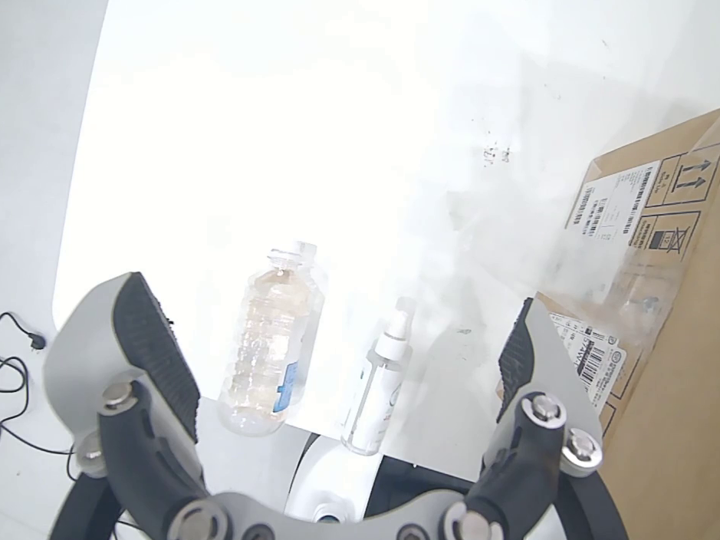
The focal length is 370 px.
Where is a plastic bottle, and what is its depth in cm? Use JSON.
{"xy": [379, 383], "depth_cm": 33.2}
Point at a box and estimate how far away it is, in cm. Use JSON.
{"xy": [717, 281], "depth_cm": 13.7}
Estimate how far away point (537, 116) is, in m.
0.322
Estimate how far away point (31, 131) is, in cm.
101.0
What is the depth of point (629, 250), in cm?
21.3
